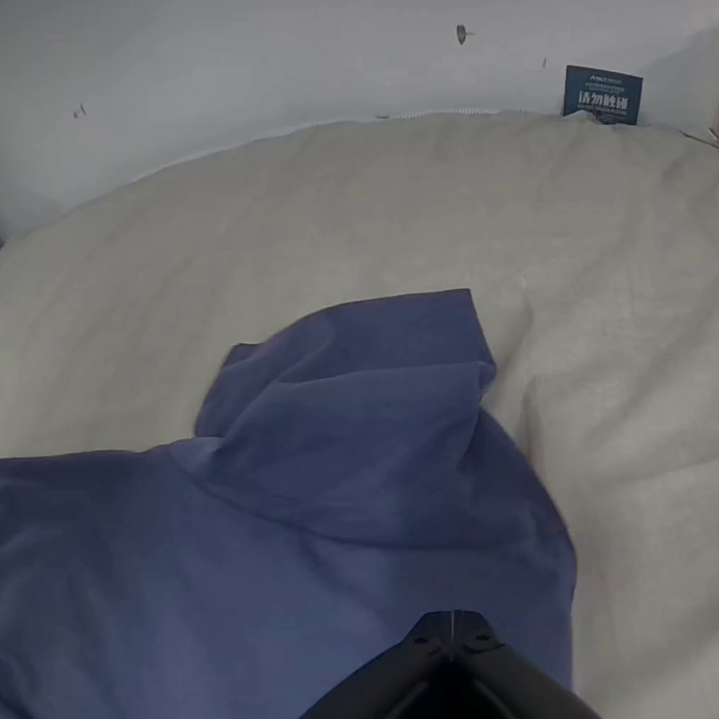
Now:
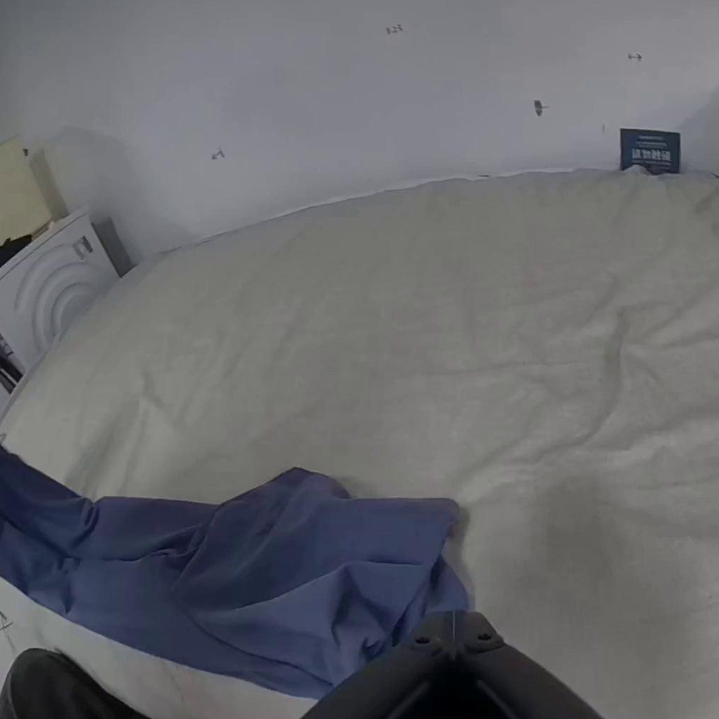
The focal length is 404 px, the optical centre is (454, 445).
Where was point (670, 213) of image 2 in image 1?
[627, 179]
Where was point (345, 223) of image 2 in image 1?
[183, 192]
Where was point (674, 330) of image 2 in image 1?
[624, 440]
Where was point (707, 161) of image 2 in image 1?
[673, 115]
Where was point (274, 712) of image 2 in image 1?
out of view
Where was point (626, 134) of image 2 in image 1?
[573, 72]
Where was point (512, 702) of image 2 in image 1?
on the gripper
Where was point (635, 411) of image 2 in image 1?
hidden
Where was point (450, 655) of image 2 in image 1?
on the gripper
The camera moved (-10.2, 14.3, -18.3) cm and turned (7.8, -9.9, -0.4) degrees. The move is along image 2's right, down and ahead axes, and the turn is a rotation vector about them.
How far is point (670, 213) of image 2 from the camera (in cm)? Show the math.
Match in image 1: (627, 179)
Lens distortion: too large to triangulate
Depth: about 57.4 cm
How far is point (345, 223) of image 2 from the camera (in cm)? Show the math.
Match in image 1: (183, 192)
Lens distortion: too large to triangulate
Depth: about 75.9 cm
